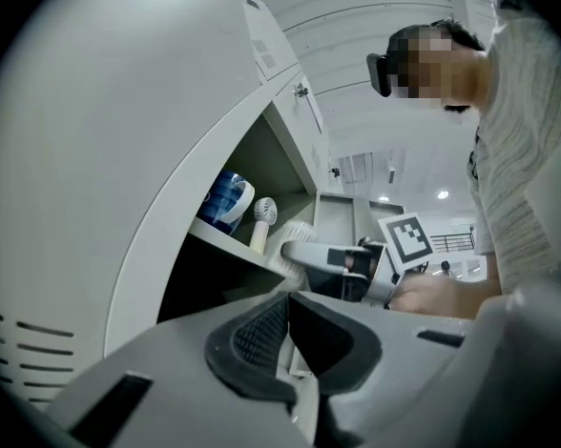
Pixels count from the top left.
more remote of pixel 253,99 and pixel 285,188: pixel 285,188
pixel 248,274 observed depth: 38.0 cm
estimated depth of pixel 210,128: 11.0 cm
